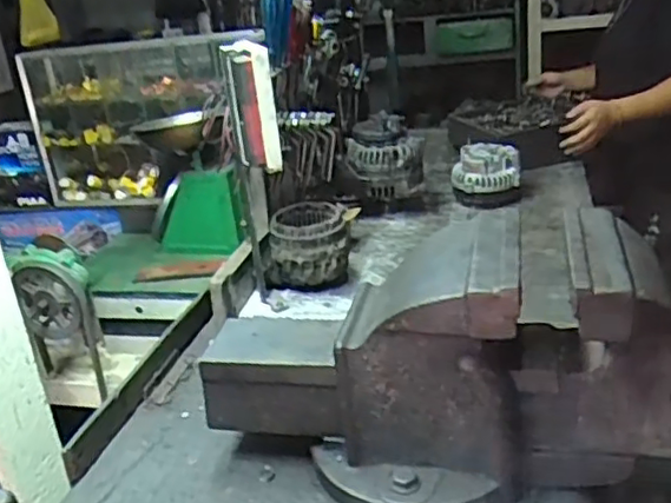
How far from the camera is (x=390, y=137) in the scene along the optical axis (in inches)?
58.10

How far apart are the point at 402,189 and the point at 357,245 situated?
0.544ft

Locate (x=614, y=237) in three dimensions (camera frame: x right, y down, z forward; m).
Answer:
(0.280, -0.014, 0.732)

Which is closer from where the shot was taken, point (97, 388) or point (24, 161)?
point (97, 388)

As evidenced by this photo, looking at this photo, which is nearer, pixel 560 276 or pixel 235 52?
pixel 235 52

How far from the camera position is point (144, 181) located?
1.855 metres

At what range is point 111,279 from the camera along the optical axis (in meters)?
1.548

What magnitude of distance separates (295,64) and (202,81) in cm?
45.9

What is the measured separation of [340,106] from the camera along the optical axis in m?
1.627

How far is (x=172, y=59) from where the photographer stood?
178.6 cm

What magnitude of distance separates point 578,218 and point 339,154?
0.727 meters

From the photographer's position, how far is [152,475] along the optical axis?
893 mm

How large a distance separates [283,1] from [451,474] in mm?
800

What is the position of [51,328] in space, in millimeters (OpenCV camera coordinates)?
(-462, 124, 1160)

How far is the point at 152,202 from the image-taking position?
184.0 centimetres

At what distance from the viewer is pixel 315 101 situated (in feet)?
4.974

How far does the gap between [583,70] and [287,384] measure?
5.853 ft

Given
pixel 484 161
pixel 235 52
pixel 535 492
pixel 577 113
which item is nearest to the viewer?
pixel 535 492

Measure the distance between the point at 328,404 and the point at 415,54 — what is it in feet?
7.170

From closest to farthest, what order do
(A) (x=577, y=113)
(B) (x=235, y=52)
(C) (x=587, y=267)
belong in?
(C) (x=587, y=267), (B) (x=235, y=52), (A) (x=577, y=113)

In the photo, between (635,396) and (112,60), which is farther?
(112,60)

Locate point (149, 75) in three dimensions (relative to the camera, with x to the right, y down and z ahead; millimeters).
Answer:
(-491, -463, 1882)

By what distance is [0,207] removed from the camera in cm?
189.7
